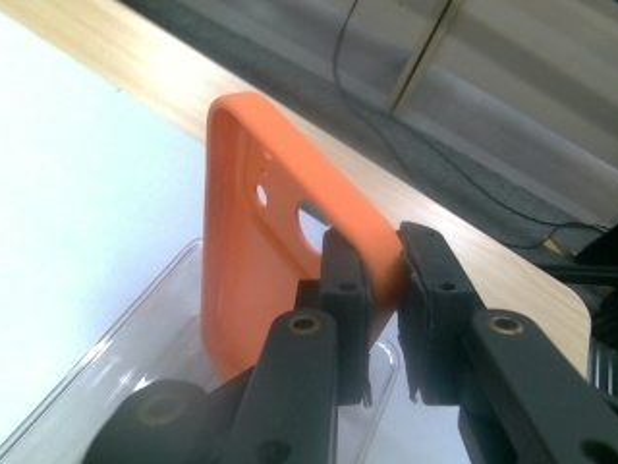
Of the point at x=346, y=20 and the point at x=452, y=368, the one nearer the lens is the point at x=452, y=368.
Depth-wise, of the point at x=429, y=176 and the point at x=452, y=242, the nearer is the point at x=452, y=242.
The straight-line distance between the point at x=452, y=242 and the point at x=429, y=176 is 1.13 m.
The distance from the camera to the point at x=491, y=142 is 1.47 m.
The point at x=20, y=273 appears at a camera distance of 0.23 m.
